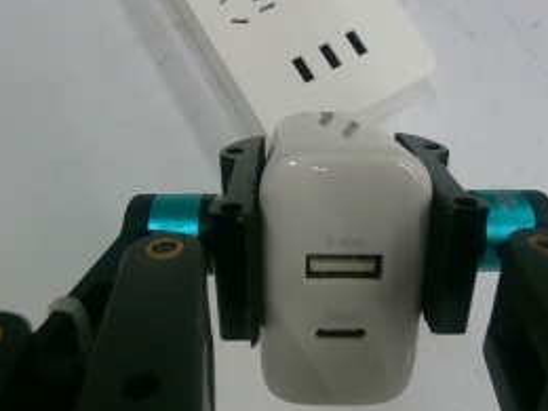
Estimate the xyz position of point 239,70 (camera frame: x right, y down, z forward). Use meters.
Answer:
(-0.015, -0.058, 0.196)

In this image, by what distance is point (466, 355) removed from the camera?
0.204 m

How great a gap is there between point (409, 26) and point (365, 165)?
0.470 ft

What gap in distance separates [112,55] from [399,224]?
19.0cm

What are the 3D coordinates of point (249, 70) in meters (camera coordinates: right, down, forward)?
(-0.010, -0.058, 0.196)

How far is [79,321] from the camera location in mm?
72

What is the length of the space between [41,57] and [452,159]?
8.19 inches

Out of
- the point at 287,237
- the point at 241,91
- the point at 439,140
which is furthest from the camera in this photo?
the point at 439,140

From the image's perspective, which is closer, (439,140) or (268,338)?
(268,338)

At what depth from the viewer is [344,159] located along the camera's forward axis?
0.086 metres

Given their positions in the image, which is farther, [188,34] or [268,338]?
[188,34]

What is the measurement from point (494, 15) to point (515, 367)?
227 millimetres

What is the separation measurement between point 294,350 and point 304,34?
0.481 feet

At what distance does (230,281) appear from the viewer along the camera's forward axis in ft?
0.290

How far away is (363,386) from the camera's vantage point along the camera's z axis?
3.98 inches

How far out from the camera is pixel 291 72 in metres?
0.196

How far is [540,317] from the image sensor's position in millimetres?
62

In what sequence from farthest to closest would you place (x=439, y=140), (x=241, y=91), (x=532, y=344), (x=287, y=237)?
(x=439, y=140) → (x=241, y=91) → (x=287, y=237) → (x=532, y=344)

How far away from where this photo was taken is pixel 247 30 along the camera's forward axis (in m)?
0.200

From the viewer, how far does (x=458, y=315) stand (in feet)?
0.295

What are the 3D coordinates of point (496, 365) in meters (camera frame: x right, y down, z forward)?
(0.038, 0.028, 0.077)

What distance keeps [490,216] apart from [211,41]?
0.151m
